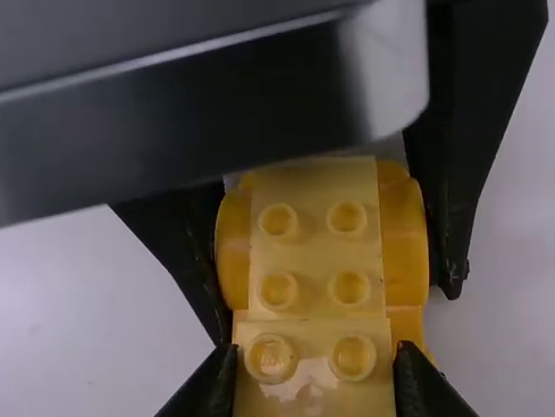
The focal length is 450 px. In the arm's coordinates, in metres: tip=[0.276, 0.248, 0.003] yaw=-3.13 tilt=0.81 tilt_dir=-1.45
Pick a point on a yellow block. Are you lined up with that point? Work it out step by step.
Yellow block: pixel (314, 409)
Going straight down, the gripper lands at: (317, 368)
Gap right in the image ≈ 0.001 m
Gap up in the image ≈ -0.007 m
Image right, in the arm's axes = (cos(yaw), sin(yaw)) = (cos(-3.13), sin(-3.13)) = (-1.000, -0.012)
Image up, in the arm's axes = (-sin(yaw), cos(yaw)) = (0.012, -1.000)
Move = gap right × image right + gap up × image up = 0.001 × (-1.000, -0.012) + (-0.007) × (0.012, -1.000) = (-0.001, 0.007) m
Target = tip + move = (0.276, 0.248) + (-0.001, 0.007) = (0.275, 0.255) m
Distance to move = √((-0.001)² + 0.007²) = 0.007 m
Lined up (within 0.02 m)? 0.007 < 0.02, so yes
